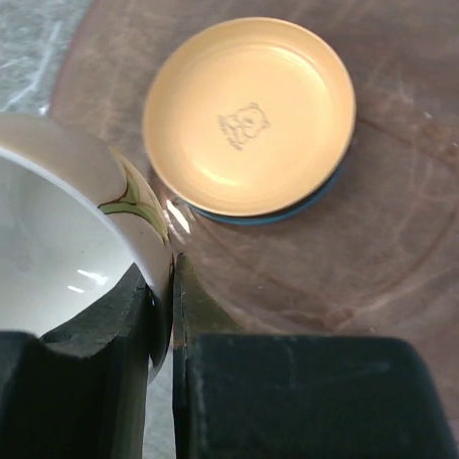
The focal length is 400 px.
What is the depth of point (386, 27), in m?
0.417
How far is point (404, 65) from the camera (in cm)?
40.6
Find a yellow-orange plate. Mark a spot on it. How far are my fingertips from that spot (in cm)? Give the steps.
Where the fingertips would meet: pixel (163, 264), depth: about 14.9 cm
Yellow-orange plate: pixel (249, 114), depth: about 39.8 cm
Forward = object depth - fingertip depth = 39.8 - 14.9 = 24.9 cm
Right of the fingertips: about 7.7 cm
Down from the fingertips: about -12.0 cm
Straight-line distance = sqrt(forward^2 + right^2 + down^2) = sqrt(24.9^2 + 7.7^2 + (-12.0)^2) = 28.7 cm
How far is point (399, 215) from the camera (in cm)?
38.4
